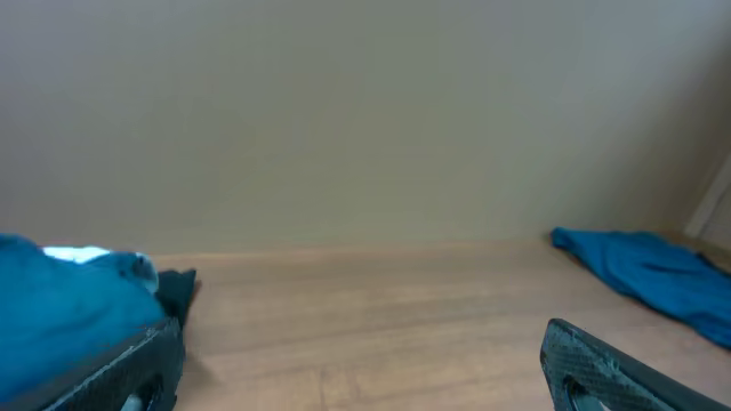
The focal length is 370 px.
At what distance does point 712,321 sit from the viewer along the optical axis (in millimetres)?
508

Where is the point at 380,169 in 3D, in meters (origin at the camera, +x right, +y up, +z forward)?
(0.025, 0.063, 0.631)

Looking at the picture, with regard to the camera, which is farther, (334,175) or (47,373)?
(334,175)

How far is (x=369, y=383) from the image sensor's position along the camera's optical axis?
1.260ft

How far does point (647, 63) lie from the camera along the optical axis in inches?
26.78

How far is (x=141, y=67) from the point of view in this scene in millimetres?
485

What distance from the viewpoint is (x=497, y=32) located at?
58.4cm

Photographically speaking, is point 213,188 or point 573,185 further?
point 573,185

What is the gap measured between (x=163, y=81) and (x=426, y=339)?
48.4cm

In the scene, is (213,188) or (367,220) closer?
(213,188)

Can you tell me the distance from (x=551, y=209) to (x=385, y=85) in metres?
0.447

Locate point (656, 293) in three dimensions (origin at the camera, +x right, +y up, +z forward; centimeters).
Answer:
(45.3, -13.7, 57.3)

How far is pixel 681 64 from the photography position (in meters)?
0.702

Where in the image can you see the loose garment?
(651,274)

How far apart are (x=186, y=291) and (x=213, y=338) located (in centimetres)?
8.9

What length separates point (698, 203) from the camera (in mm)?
875

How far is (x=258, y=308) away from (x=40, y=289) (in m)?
0.229

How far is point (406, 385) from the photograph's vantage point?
38.7cm
